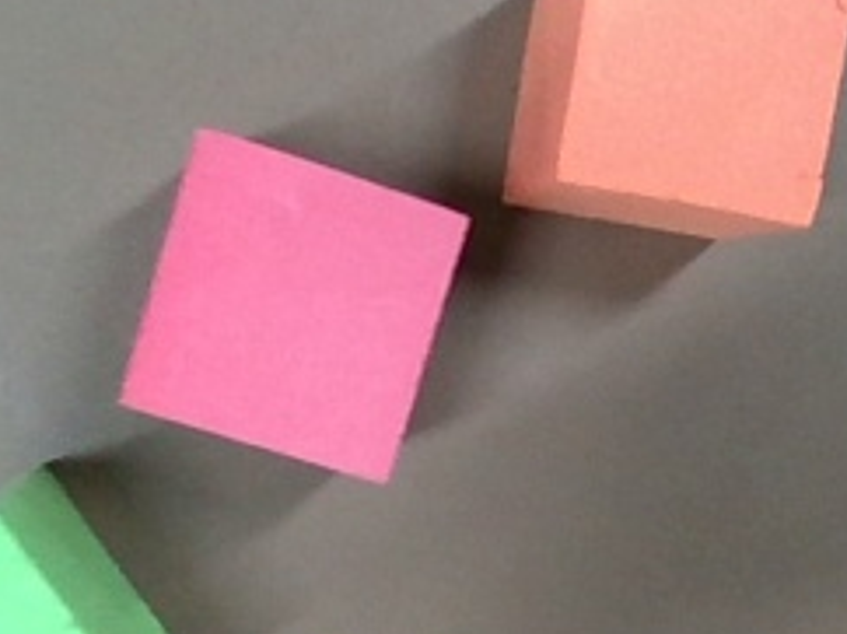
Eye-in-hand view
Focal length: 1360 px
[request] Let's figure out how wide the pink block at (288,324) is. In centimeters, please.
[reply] 5.8 cm
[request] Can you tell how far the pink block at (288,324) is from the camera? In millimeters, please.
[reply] 286 mm
